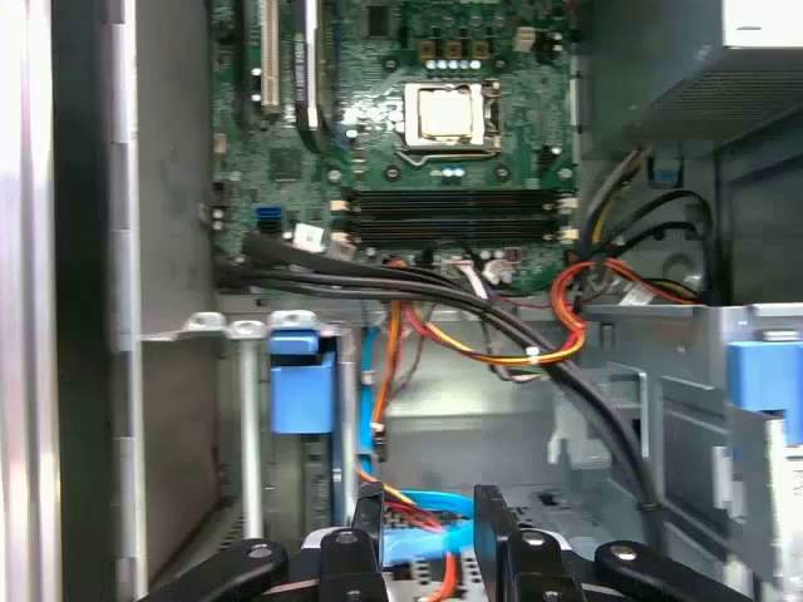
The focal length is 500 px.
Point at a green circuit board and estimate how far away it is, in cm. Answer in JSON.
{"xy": [385, 44], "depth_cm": 33.6}
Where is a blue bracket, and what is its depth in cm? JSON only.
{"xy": [765, 370], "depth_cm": 18.7}
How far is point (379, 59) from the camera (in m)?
0.336
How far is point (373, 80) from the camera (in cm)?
33.6
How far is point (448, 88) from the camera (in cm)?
33.7
